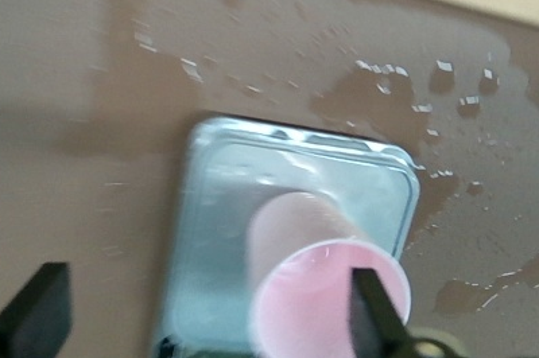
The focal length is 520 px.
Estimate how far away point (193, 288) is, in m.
0.329
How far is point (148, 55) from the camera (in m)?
0.328
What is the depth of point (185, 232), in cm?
31.9
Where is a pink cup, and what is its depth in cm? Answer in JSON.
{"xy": [306, 248], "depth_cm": 23.2}
